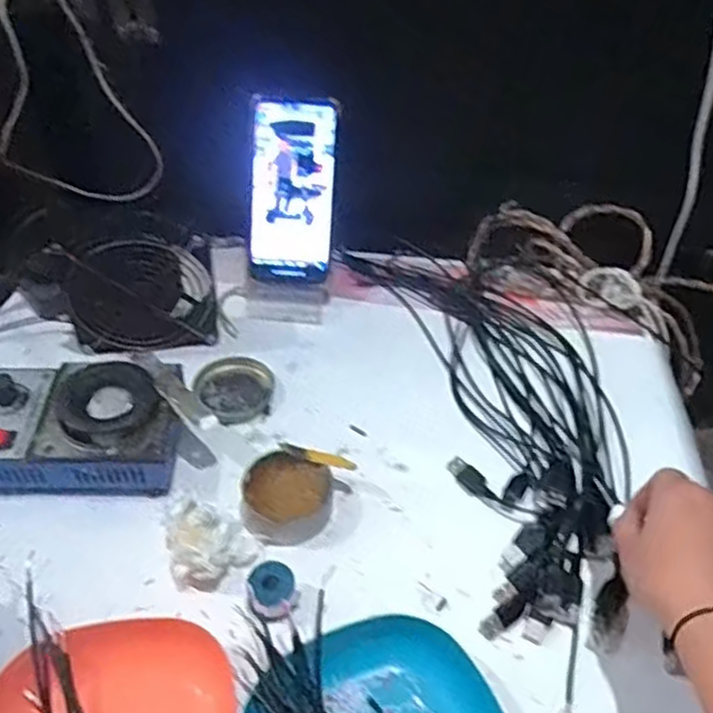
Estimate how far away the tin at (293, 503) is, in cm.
52.9
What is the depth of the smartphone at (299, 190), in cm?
67.4
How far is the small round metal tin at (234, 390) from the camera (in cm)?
61.8
